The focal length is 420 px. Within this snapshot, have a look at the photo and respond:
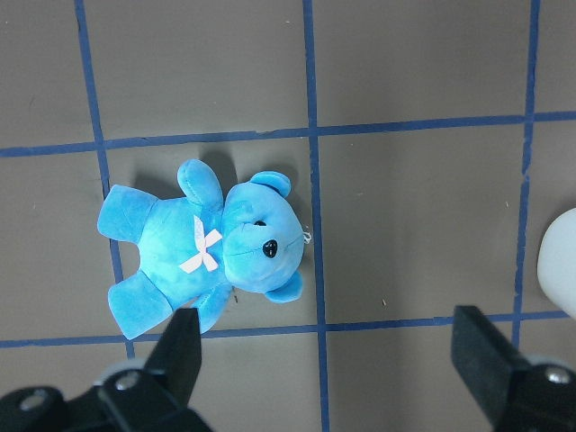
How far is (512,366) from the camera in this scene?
0.11 metres

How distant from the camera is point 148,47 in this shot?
447 mm

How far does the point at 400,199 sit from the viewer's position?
47.2cm

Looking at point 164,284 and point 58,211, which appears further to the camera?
point 58,211

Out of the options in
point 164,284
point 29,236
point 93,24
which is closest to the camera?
point 164,284

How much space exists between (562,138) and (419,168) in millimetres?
162

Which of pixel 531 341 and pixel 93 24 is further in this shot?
pixel 531 341

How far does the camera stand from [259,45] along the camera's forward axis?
0.45 metres

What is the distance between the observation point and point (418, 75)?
45.3 centimetres

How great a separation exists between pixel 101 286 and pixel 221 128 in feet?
0.76

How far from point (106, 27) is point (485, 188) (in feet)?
1.48

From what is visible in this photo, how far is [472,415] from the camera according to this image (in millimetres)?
507

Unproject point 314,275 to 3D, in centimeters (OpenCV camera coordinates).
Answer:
(2.6, 7.0, 48.3)

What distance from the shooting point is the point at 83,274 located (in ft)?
1.58

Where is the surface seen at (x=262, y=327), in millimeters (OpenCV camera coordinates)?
(-35, 132, 491)

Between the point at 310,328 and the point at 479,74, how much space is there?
34.2 cm

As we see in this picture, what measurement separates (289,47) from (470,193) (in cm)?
25.8

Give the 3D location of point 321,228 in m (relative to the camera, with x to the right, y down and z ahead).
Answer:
(0.034, 0.015, 0.475)

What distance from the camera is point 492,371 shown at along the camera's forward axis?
0.382 ft

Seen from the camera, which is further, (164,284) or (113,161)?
(113,161)

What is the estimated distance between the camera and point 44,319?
19.28 inches

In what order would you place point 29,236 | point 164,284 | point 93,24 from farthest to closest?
point 29,236
point 93,24
point 164,284

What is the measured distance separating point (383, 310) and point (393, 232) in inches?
3.65
